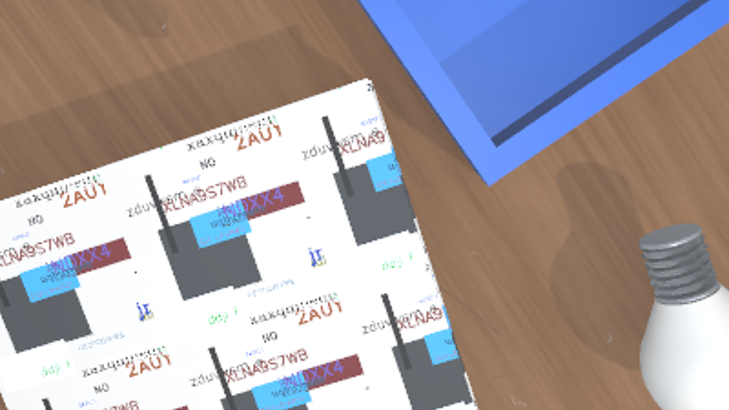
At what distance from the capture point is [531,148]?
0.606 feet

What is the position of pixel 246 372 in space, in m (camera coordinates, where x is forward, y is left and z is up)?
(0.202, 0.033, -0.047)

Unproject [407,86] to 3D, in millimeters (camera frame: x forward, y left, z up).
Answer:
(211, -12, 34)

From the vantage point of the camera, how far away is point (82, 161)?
21.9 centimetres

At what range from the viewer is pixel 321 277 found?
0.197 metres

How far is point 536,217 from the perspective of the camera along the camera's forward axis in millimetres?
214

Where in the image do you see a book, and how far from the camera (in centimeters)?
(232,334), 20.0 centimeters

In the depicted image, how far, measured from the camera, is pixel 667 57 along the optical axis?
18.0 centimetres

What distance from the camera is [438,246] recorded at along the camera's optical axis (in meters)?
0.217

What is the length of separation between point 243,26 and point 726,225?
153mm

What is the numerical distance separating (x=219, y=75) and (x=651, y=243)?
0.130 meters

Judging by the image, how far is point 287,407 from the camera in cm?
20.3

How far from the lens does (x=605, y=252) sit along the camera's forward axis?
0.705 feet

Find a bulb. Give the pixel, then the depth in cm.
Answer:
(704, 341), 18.5 cm
